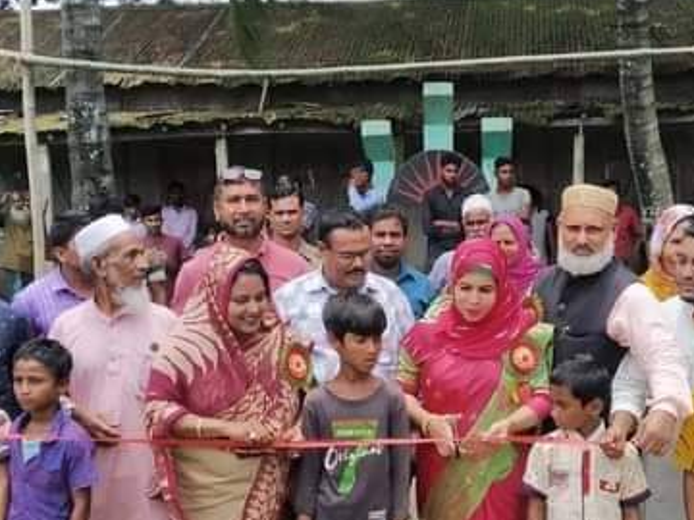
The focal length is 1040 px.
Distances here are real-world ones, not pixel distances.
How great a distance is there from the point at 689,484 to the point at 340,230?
1.49 metres

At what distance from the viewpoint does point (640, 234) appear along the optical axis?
10.2 m

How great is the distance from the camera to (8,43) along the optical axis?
15.0m

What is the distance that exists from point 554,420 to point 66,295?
79.1 inches

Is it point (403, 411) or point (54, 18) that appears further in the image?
point (54, 18)

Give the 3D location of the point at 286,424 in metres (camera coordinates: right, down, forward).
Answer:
(-0.20, 0.54, 3.39)

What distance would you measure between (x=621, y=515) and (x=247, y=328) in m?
1.34

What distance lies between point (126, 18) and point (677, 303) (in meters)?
13.1

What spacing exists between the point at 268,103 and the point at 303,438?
9.60 meters

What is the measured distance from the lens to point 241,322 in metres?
3.32

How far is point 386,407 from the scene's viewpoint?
3.31m

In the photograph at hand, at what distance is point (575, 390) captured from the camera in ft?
10.4

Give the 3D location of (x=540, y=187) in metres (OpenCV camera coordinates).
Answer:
(2.42, -0.90, 12.94)

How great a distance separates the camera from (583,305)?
11.7 ft

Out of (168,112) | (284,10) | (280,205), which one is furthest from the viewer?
(284,10)

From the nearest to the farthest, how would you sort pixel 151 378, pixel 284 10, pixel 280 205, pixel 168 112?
1. pixel 151 378
2. pixel 280 205
3. pixel 168 112
4. pixel 284 10

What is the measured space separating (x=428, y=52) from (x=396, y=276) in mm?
8894

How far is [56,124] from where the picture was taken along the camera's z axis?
11.9 metres

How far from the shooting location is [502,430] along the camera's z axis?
3282 millimetres

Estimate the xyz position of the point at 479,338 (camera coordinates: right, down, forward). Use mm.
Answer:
(434, 257, 3374)

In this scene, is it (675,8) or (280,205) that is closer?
(280,205)

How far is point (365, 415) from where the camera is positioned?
129 inches

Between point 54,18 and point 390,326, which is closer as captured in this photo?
point 390,326
